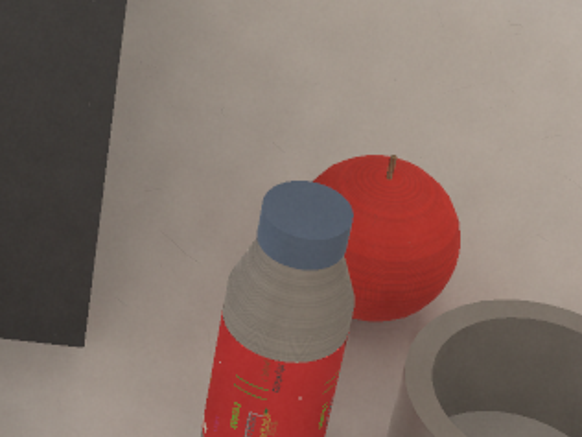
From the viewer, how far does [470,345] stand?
2.533ft

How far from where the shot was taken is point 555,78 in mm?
978

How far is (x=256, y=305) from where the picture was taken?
0.693 m

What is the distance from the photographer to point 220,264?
84.1 cm

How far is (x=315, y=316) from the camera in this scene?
0.692 meters
